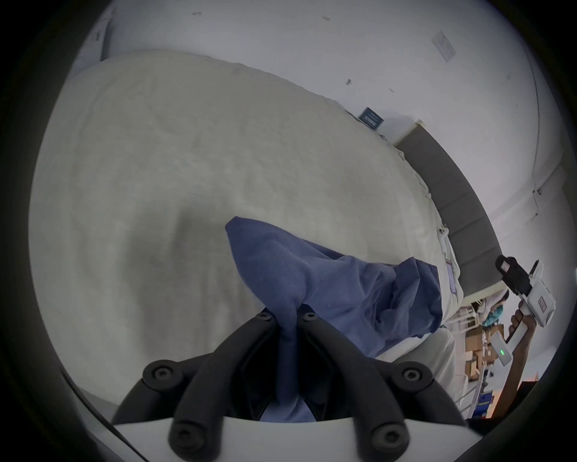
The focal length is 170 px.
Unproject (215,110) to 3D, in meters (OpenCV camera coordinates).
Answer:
(-0.142, -0.233, 0.254)

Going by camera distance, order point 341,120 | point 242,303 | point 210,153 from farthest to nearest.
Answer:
point 341,120, point 210,153, point 242,303

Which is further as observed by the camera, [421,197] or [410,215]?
[421,197]

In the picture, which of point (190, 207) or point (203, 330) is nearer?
point (203, 330)

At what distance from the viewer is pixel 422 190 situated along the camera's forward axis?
2.447 feet

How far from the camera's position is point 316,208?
0.869ft

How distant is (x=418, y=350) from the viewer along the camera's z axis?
0.949ft

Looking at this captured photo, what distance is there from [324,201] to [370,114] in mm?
1121

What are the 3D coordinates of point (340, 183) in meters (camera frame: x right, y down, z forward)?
(0.106, -0.101, 0.335)

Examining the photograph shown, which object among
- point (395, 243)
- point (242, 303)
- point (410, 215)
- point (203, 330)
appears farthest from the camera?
point (410, 215)

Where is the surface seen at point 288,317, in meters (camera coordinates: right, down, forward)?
(-0.001, 0.052, 0.094)

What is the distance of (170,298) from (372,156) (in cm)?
68.3

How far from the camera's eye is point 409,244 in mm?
405

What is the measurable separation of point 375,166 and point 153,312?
25.31 inches

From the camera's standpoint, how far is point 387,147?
2.706 ft

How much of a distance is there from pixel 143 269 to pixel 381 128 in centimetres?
146.1

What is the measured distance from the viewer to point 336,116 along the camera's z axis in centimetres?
60.5

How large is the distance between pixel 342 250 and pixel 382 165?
499 mm

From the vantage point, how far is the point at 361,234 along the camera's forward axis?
11.80 inches

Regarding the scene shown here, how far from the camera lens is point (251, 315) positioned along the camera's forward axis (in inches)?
6.01

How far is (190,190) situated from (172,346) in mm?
165

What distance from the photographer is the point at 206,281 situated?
0.146 metres

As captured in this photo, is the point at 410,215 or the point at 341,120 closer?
the point at 410,215
